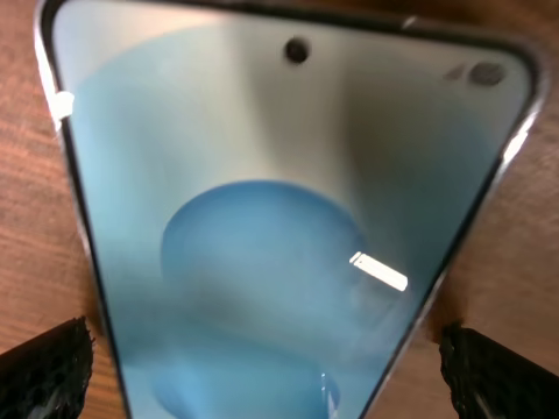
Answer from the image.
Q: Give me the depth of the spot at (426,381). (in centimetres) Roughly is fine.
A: Roughly 11 cm.
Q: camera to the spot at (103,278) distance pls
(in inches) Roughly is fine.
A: Roughly 3 in.
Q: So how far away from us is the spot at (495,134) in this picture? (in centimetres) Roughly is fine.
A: Roughly 7 cm.
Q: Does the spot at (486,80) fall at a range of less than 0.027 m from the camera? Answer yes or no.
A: No.
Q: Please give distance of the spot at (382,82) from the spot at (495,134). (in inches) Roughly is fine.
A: Roughly 1 in.
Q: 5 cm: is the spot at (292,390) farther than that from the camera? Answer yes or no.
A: Yes.
